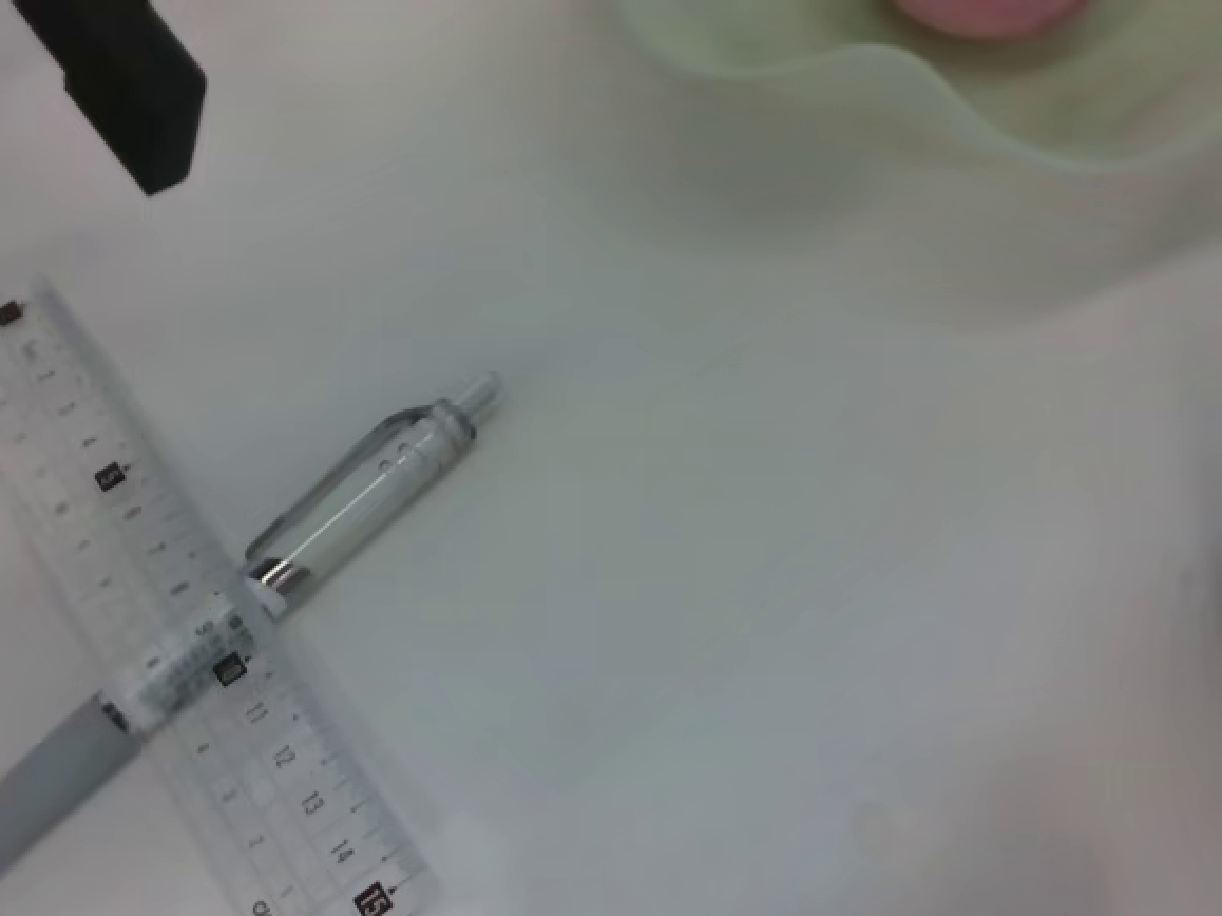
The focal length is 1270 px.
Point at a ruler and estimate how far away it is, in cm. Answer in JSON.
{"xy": [309, 855], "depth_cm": 22.4}
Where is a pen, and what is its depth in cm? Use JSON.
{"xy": [416, 444], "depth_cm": 24.4}
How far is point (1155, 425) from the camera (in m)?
0.251
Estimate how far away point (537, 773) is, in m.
0.228
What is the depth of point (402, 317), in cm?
26.5
